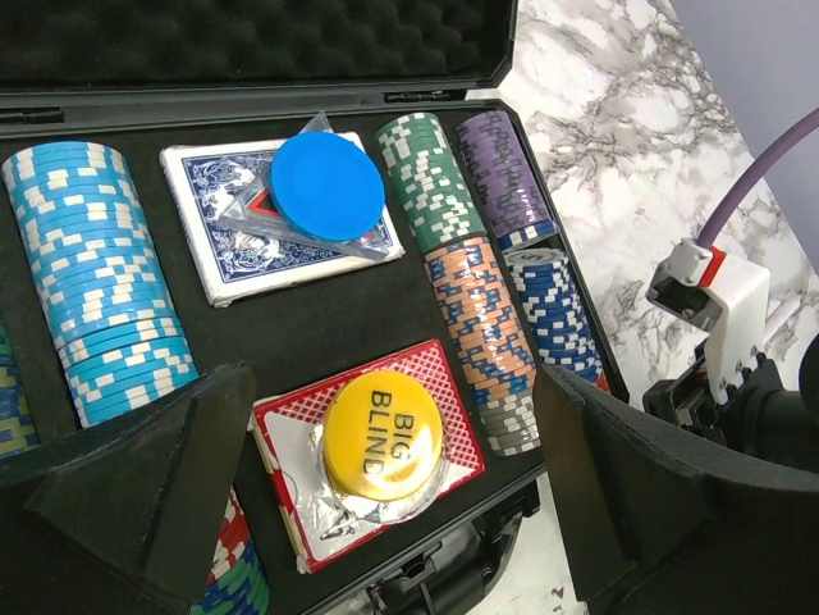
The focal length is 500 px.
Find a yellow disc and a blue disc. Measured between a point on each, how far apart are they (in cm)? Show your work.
Yellow disc: pixel (381, 423), depth ≈ 19.4 cm
Blue disc: pixel (325, 182), depth ≈ 20.9 cm
Difference across the image ≈ 10.0 cm
Depth difference = 20.9 - 19.4 = 1.5 cm
Distance = √(difference across the image² + depth difference²) = √(10.0² + 1.5²) = 10.1 cm
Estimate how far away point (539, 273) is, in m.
0.274
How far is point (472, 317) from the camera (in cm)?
24.2
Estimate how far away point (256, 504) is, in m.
0.188
